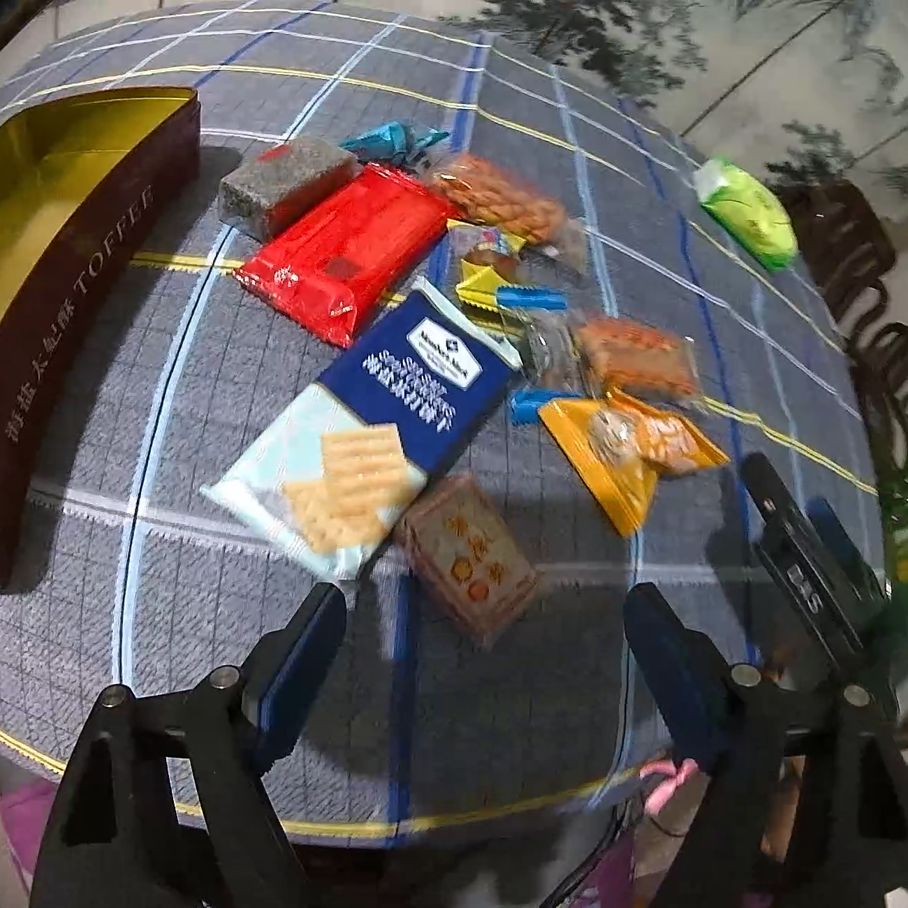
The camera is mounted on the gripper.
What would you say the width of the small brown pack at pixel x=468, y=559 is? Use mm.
34 mm
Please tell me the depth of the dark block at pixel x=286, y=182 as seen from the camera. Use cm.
14.1 cm
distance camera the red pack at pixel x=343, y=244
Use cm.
15.9 cm
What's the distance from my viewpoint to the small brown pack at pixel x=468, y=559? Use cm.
13.8 cm
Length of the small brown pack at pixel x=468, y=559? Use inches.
2.0 in
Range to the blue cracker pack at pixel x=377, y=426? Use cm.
14.2 cm
